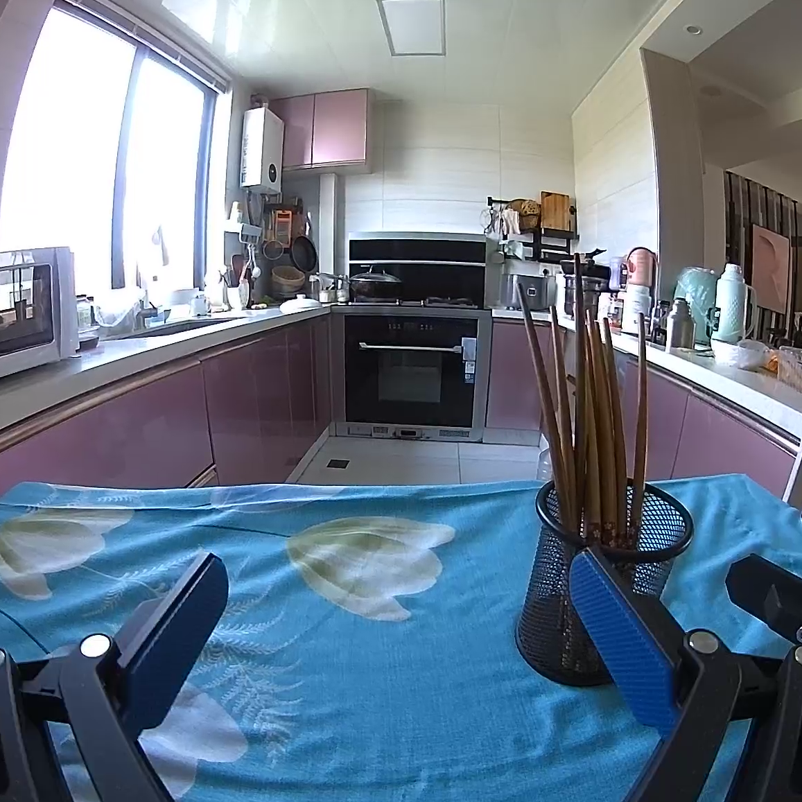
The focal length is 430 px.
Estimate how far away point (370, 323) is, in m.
2.327
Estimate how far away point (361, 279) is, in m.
2.426
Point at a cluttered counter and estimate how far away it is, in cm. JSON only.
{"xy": [763, 389], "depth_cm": 59.6}
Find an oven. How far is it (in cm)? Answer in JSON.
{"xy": [414, 374], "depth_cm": 241.2}
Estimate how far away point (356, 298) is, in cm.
249.1
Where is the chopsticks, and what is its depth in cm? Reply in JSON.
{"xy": [590, 409], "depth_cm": 23.8}
